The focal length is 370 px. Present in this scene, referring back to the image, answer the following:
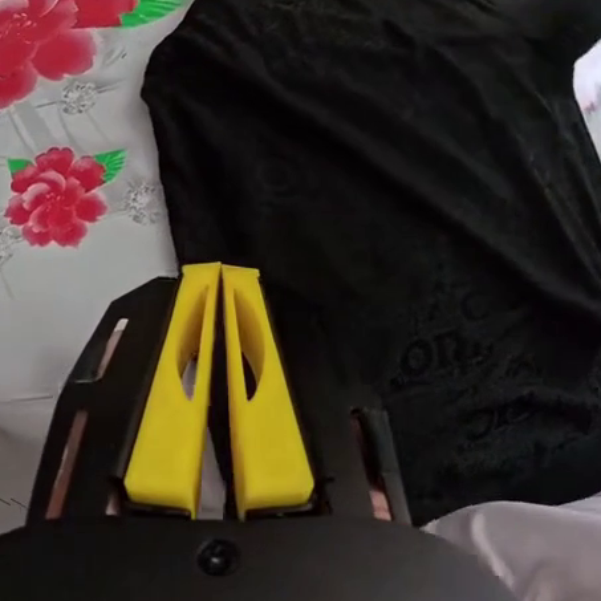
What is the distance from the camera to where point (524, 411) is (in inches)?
12.78

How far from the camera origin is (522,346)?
34.1 cm

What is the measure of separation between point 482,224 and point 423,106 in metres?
0.127

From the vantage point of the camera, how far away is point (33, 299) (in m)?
0.225

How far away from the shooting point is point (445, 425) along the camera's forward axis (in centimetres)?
30.0

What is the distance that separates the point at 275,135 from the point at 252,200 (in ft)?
0.211

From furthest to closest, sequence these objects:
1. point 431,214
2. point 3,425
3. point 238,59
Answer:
point 431,214 → point 238,59 → point 3,425

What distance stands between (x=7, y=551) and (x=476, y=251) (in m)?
0.372

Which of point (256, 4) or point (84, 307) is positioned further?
point (256, 4)

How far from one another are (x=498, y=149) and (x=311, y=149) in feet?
0.698

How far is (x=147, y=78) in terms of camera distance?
25.8cm

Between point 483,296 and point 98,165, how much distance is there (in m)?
0.357

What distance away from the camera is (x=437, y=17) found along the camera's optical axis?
36.5cm

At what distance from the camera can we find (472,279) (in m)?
0.331

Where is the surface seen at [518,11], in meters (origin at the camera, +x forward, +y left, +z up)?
(0.416, -0.360, 0.421)

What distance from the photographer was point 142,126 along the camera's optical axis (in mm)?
266

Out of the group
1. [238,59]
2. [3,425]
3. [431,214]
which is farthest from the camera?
[431,214]

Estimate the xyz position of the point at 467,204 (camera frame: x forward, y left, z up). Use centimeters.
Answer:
(33.4, -16.2, 8.7)

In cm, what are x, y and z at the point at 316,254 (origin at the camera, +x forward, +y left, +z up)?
(29.0, -1.3, 3.6)

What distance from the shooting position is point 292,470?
6.8 cm

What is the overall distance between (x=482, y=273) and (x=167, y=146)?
0.985ft

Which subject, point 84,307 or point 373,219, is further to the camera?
point 373,219
